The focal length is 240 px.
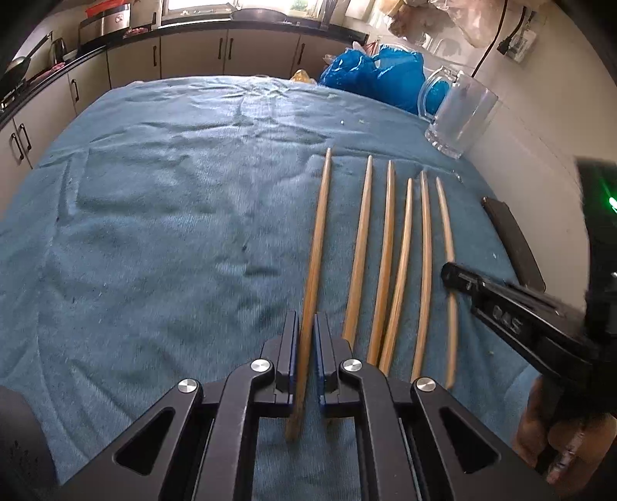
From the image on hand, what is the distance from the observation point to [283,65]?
3.023 feet

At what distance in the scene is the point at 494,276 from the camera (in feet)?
0.643

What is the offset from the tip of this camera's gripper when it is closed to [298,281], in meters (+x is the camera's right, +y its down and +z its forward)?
(-0.004, -0.021, 0.010)

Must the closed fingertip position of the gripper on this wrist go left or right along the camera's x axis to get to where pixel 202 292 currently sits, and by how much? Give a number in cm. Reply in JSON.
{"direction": "left", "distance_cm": 5.8}

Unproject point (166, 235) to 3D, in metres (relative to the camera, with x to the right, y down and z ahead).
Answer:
(-0.090, -0.015, 0.134)

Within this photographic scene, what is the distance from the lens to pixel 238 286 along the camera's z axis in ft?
0.427

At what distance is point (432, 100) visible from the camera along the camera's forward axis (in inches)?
17.66

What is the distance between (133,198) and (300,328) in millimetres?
154

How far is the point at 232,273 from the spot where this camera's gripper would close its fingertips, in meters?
0.050

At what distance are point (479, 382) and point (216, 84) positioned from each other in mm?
475

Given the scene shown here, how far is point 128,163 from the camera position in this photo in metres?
0.156

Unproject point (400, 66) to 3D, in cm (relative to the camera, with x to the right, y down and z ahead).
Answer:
(23.0, -46.8, 40.3)

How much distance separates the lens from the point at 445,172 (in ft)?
0.913

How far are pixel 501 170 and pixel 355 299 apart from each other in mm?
507

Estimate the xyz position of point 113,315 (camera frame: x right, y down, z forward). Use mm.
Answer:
(-110, 33, 99)

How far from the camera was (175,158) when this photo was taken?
0.171m

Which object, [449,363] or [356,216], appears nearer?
[449,363]

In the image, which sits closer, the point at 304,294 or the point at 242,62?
the point at 304,294

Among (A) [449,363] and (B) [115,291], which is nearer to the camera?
(B) [115,291]

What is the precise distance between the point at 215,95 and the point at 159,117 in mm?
87

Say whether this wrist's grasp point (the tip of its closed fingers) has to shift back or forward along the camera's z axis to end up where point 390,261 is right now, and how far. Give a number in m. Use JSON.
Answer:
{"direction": "forward", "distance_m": 0.030}

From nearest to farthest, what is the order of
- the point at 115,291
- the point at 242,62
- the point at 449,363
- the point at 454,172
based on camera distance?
the point at 115,291
the point at 449,363
the point at 454,172
the point at 242,62

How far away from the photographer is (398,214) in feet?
0.640

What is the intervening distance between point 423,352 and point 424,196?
0.159 m

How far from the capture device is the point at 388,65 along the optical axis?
0.425 m

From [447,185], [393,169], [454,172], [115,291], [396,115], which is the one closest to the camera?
[115,291]
